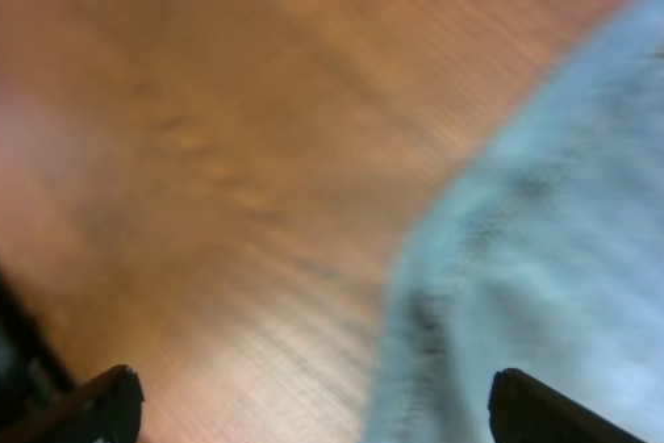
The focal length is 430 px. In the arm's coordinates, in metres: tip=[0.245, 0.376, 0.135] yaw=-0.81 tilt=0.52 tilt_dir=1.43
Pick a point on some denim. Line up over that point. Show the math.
Denim: at (564, 281)
Going straight down, the gripper lands at: (402, 293)
Offset right in the picture ≈ 0.076 m
Offset up in the picture ≈ 0.010 m
Picture right, in the arm's axes = (cos(yaw), sin(yaw)) = (cos(-0.81), sin(-0.81)) = (0.689, -0.724)
Picture up, in the arm's axes = (-sin(yaw), cos(yaw)) = (0.724, 0.689)
Move = offset right · picture right + offset up · picture up = 0.076 · (0.689, -0.724) + 0.010 · (0.724, 0.689) = (0.060, -0.048) m
New position = tip + move = (0.245, 0.376) + (0.060, -0.048) = (0.305, 0.328) m
Length of the move = √(0.060² + (-0.048)²) = 0.077 m
Lined up before moving (within 0.02 m)? 0.077 ≥ 0.02, so no
